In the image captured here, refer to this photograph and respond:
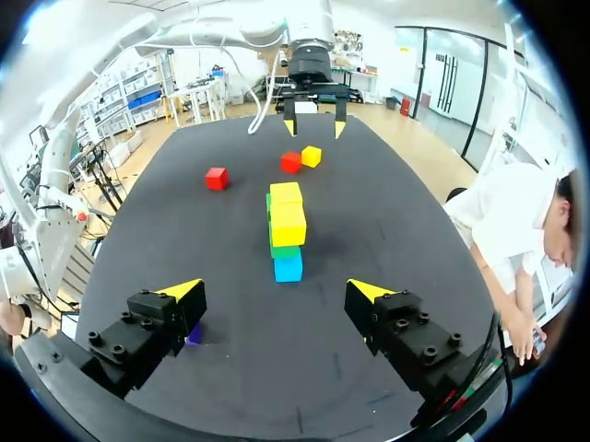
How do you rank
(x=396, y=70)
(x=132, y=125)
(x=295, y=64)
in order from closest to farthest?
(x=295, y=64) < (x=396, y=70) < (x=132, y=125)

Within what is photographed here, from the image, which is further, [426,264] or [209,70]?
[209,70]

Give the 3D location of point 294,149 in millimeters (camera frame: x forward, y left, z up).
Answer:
(437, -28, 152)

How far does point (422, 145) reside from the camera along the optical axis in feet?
7.328

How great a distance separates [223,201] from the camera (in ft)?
1.050

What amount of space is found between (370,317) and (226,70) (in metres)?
4.342

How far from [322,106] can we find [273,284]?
12.405 ft

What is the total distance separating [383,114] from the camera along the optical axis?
3.107 metres

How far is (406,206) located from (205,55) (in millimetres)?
4429

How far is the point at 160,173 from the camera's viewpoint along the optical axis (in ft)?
1.296

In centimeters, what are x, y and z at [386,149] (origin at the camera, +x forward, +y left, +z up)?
(45.2, -28.1, 17.6)

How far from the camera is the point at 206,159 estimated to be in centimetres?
42.3

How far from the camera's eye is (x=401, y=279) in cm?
21.1

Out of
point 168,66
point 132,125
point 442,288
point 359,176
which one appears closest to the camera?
point 442,288

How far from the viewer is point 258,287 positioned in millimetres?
216

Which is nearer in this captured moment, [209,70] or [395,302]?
[395,302]

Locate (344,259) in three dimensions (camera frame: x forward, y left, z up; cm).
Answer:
(23.9, -8.0, -5.8)

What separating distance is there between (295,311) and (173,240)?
203 millimetres

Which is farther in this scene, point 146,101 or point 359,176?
point 146,101

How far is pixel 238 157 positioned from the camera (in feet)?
1.388

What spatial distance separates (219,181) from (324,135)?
0.320 meters

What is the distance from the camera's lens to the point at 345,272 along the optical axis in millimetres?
226

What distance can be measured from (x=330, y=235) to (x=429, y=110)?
481.6cm
